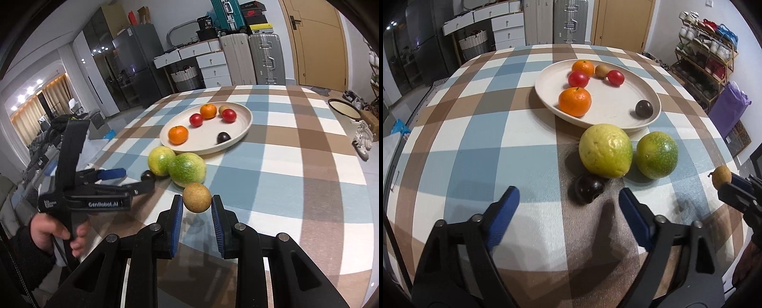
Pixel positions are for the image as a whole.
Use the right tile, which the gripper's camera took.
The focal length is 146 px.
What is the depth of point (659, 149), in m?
0.11
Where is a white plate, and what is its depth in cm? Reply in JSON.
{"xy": [620, 111], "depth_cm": 20.0}
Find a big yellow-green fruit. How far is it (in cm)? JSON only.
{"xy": [605, 150], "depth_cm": 11.0}
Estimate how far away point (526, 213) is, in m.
0.12
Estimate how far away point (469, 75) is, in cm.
27.8
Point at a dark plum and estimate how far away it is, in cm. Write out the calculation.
Pixel: (588, 190)
Edge pixels: (576, 197), (599, 177)
Apparent size = √((599 − 576)² + (197 − 177)²) = 30 px
True size ≈ 2.6 cm
Distance = focal length × true size ÷ apparent size = 146 × 2.6 ÷ 30 = 12.7 cm
